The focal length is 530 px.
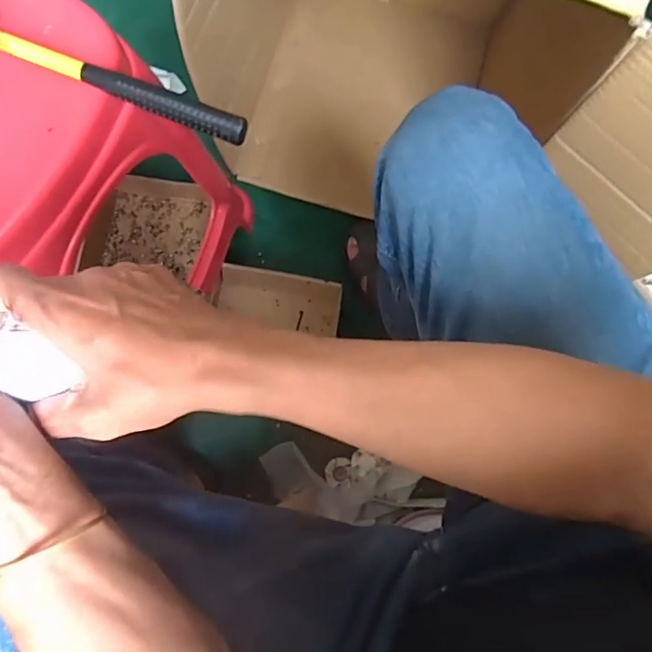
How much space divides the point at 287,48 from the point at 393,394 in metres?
0.737

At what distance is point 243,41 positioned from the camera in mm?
719

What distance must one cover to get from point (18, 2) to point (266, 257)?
0.493 m

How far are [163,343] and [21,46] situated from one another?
0.295 metres

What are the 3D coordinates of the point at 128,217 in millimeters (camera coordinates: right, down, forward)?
(-318, -175, 835)

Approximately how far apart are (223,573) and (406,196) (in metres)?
0.290

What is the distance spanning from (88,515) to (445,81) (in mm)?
931

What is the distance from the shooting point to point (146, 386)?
26.1 centimetres

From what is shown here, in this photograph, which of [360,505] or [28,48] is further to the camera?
[360,505]

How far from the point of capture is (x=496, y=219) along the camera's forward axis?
35.2 centimetres

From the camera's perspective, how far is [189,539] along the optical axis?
366 millimetres

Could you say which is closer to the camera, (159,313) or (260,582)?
(159,313)

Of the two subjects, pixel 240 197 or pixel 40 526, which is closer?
pixel 40 526

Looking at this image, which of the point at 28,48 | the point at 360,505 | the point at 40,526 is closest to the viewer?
the point at 40,526

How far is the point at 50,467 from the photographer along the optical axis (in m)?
0.272

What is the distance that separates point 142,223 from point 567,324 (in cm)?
67.3

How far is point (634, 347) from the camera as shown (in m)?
0.398

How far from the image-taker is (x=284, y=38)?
81.7cm

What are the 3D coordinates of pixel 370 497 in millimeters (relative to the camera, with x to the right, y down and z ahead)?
(62, 244, 784)

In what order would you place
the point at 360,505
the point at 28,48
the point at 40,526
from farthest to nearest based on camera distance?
1. the point at 360,505
2. the point at 28,48
3. the point at 40,526

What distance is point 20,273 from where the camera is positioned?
0.882ft

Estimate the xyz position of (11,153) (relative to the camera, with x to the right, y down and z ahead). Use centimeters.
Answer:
(-24.4, -13.4, 39.5)

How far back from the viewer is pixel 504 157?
35.2 centimetres
